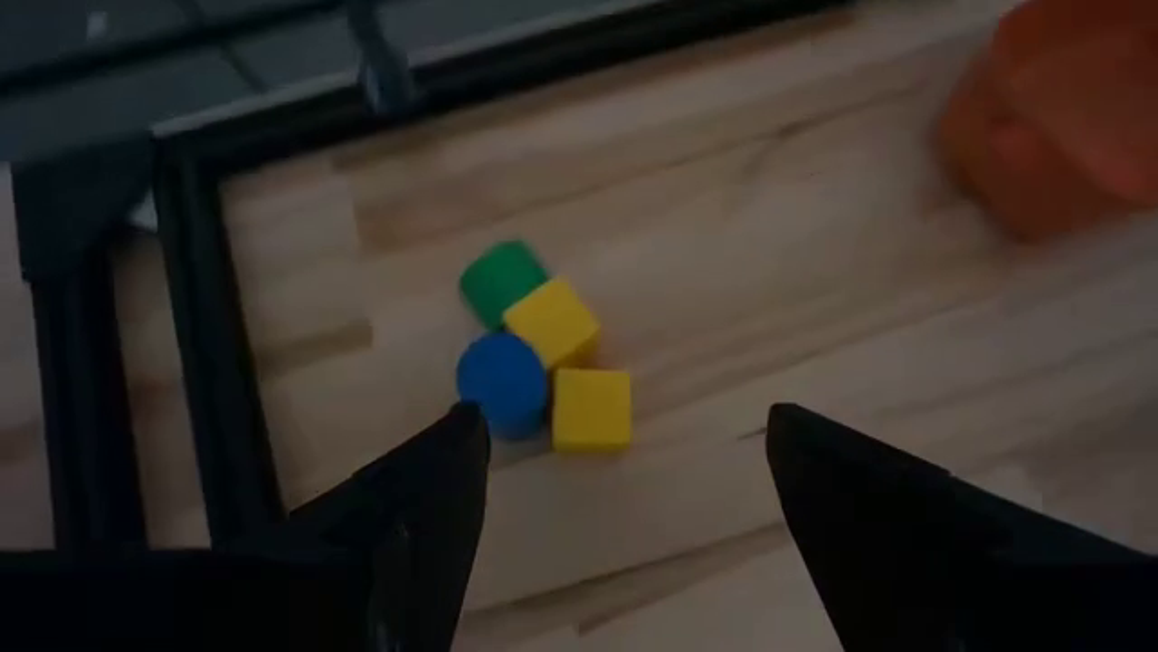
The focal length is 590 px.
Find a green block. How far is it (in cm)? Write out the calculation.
Position in the image: (503, 274)
Opposite edges: (472, 309), (531, 250)
Size in the image = √((531 − 472)² + (309 − 250)²) = 83 px
Actual size ≈ 3.4 cm
Distance = focal length × actual size ÷ size in the image = 590 × 3.4 ÷ 83 = 24.2 cm
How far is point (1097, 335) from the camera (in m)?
0.26
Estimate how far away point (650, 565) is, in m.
0.23
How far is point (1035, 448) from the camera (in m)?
0.24
